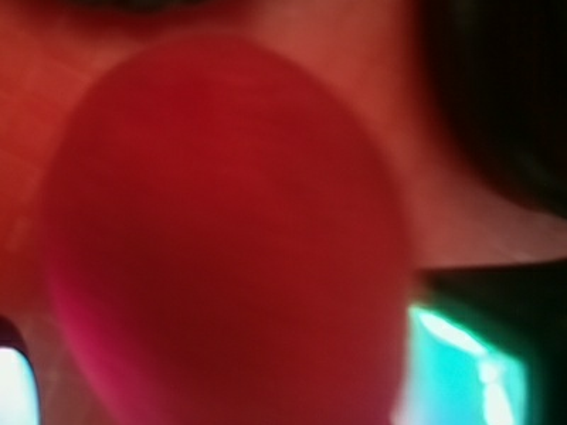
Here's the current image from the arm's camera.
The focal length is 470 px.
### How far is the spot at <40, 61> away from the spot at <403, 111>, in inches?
Roughly 2.4 inches in a straight line.

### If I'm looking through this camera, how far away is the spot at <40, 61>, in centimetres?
6.3 centimetres, roughly.

